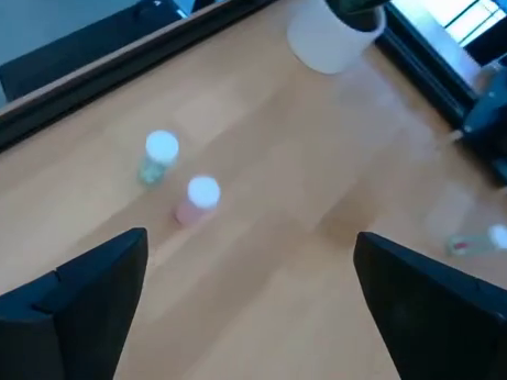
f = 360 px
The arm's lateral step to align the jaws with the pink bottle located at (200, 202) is 2.5 centimetres to the left.
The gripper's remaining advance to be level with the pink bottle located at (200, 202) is 15.8 centimetres.
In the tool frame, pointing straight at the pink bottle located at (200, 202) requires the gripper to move down.
